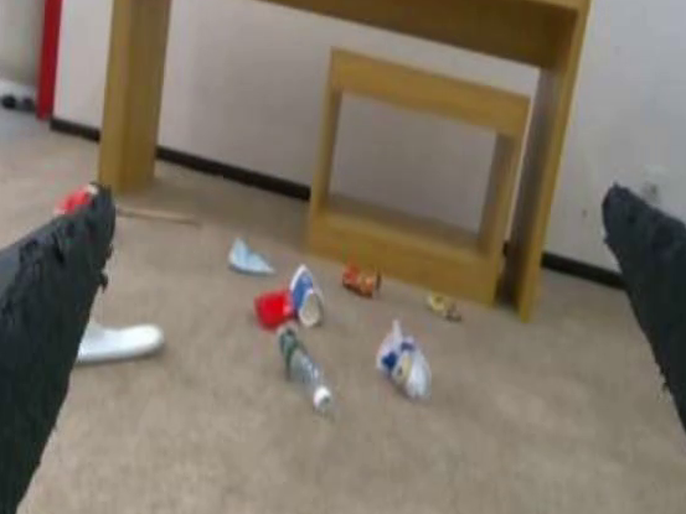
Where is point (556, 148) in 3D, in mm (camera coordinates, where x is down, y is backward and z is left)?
(-219, -1619, -565)

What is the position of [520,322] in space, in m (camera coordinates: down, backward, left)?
(0.135, -1.693, -0.486)

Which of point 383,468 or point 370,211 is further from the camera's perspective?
point 370,211

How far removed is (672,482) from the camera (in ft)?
3.715

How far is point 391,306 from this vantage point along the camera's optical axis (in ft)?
5.112

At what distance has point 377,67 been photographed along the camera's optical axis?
166.3 centimetres

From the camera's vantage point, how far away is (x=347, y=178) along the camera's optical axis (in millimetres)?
2306

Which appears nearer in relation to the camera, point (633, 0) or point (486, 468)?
point (486, 468)

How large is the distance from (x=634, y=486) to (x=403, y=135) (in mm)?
1366

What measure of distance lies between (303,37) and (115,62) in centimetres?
75.7

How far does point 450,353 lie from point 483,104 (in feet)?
1.838

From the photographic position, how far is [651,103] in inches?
84.48

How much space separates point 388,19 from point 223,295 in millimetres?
956

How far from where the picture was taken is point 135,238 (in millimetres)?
1565

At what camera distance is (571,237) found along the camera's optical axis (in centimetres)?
225.2

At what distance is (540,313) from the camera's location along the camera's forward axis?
1798 millimetres

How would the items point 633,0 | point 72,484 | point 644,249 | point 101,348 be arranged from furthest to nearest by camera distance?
1. point 633,0
2. point 101,348
3. point 72,484
4. point 644,249

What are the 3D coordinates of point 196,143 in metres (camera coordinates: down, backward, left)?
(-0.340, -2.344, 0.586)

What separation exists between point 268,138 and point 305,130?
14.8 cm

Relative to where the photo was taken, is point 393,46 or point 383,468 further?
point 393,46

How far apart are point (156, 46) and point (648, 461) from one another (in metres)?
1.672

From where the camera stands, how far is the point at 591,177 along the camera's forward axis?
2.211m

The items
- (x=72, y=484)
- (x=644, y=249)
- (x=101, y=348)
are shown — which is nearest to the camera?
(x=644, y=249)
